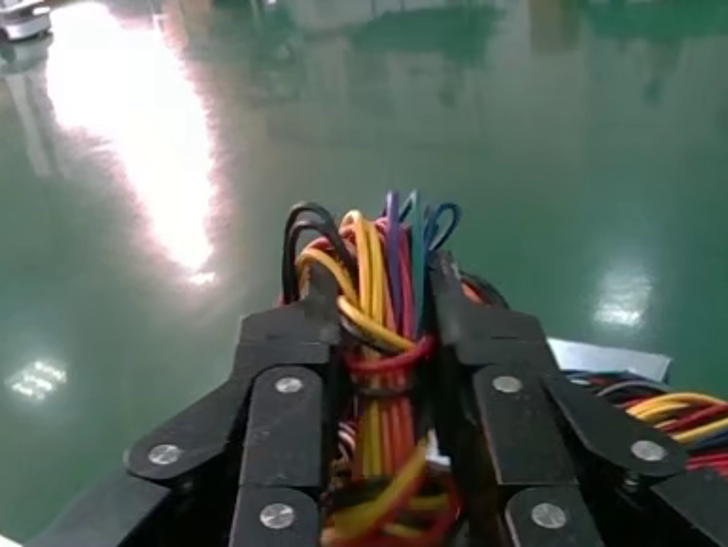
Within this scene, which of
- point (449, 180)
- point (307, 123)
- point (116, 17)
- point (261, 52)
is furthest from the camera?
point (116, 17)

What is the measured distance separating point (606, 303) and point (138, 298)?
4.796 feet

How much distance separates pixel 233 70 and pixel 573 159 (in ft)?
8.42

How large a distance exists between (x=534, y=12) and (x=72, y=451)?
4277mm

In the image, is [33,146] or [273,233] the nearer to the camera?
[273,233]

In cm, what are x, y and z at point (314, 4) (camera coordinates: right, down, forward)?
(-39.0, -208.5, 637.1)

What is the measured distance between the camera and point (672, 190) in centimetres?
291.1

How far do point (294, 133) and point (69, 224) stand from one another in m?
1.15

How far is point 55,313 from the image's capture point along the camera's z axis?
2673 mm

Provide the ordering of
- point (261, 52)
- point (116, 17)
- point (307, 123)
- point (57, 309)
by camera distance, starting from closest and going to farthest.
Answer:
1. point (57, 309)
2. point (307, 123)
3. point (261, 52)
4. point (116, 17)

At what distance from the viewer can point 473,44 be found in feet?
15.88

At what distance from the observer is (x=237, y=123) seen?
412.5cm

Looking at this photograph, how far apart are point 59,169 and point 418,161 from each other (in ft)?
5.78

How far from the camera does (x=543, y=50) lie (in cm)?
455.4

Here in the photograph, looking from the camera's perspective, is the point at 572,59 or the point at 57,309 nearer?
the point at 57,309

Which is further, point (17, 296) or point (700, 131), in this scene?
point (700, 131)

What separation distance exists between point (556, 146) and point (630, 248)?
87.6 centimetres

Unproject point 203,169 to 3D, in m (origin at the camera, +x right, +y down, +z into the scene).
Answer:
(-0.722, -0.466, 3.654)

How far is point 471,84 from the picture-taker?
13.774 ft

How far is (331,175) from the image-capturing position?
3.41 metres

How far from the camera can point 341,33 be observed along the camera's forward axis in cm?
552.3

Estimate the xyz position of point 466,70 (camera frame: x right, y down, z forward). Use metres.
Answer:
(0.537, -1.081, 4.423)

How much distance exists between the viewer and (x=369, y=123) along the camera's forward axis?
12.706 ft
